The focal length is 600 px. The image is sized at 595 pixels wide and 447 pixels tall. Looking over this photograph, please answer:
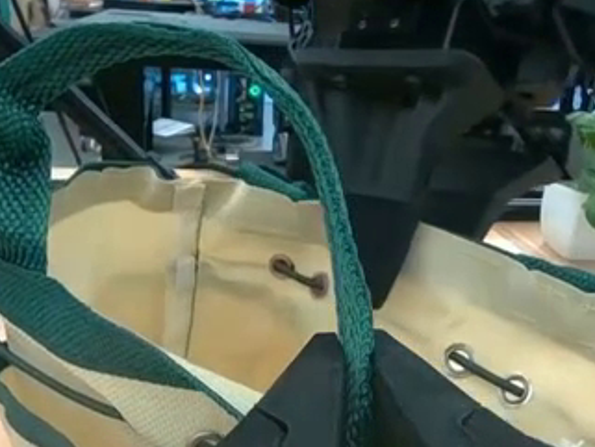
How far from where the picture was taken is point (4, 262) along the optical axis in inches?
4.67

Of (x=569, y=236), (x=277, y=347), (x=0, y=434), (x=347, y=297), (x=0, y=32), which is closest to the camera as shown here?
(x=347, y=297)

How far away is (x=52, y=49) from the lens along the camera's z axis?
0.11 meters

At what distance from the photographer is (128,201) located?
0.598 ft

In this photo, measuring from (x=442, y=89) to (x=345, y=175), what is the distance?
3.8cm

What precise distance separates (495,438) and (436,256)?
0.402ft

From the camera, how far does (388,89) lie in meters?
0.18

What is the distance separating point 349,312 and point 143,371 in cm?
4.1

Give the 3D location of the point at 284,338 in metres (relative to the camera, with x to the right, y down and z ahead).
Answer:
(-0.004, 0.034, 0.178)

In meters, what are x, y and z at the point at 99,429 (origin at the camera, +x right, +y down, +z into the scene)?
(-0.040, 0.042, 0.119)

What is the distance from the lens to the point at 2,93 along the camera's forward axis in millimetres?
115

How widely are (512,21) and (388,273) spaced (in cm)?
8.2

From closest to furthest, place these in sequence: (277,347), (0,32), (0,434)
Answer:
(277,347) → (0,434) → (0,32)

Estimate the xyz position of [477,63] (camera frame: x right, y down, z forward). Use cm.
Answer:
(4.9, -4.3, 16.6)

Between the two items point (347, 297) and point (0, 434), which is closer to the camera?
point (347, 297)

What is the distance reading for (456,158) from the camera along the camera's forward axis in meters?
0.23

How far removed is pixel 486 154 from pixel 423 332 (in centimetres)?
8.4

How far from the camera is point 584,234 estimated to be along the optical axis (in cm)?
53.5

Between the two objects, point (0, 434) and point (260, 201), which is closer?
point (260, 201)

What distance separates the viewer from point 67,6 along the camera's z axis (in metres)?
3.33

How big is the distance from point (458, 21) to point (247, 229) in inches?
3.33

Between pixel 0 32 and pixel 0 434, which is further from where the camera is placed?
pixel 0 32

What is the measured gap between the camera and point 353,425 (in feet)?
0.29
